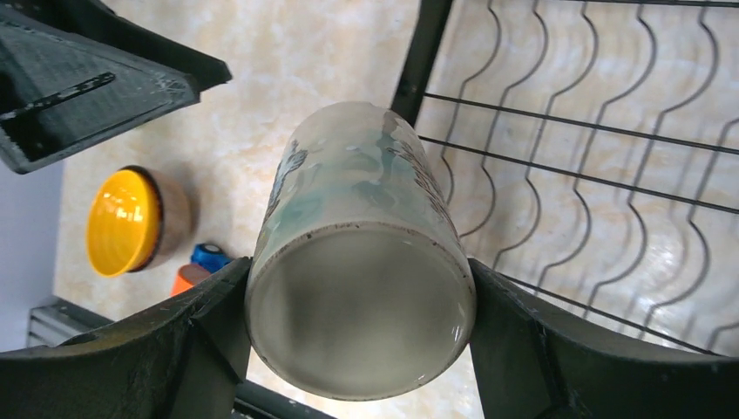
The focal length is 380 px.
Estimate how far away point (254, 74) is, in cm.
45.4
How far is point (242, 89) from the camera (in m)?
0.462
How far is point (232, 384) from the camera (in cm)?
10.9
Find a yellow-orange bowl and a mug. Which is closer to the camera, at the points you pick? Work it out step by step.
Yellow-orange bowl: at (124, 222), depth ≈ 46.8 cm
Mug: at (360, 300), depth ≈ 11.1 cm
Comparison: 11.1 < 46.8
Closer to the camera: mug
